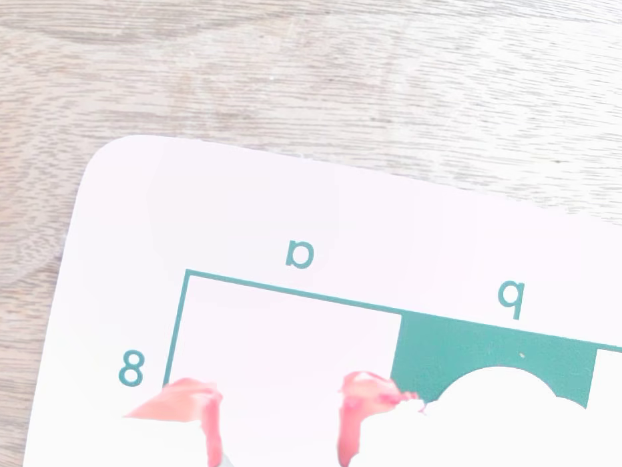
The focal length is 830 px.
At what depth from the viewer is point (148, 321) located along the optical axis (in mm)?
141

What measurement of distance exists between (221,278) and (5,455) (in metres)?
0.05

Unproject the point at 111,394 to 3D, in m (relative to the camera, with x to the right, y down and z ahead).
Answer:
(-0.035, 0.028, 0.139)

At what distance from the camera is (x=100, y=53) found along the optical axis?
0.489 feet

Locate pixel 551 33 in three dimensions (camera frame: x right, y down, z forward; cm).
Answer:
(4.7, -3.9, 15.0)

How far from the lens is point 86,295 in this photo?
141 millimetres

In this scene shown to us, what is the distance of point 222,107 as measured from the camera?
0.15 metres

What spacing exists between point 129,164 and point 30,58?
1.21 inches

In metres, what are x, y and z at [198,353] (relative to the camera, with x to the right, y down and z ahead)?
(-0.019, 0.021, 0.140)

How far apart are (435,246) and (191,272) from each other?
0.04 metres

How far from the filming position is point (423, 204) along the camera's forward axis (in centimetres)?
14.4

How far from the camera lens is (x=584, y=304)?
142 millimetres

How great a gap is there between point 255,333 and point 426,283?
0.101 ft

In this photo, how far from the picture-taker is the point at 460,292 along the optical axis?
0.465ft

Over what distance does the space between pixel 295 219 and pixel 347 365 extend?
2.7 cm

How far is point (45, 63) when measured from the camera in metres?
0.15

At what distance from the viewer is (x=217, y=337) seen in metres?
0.14

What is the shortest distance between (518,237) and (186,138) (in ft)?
0.20
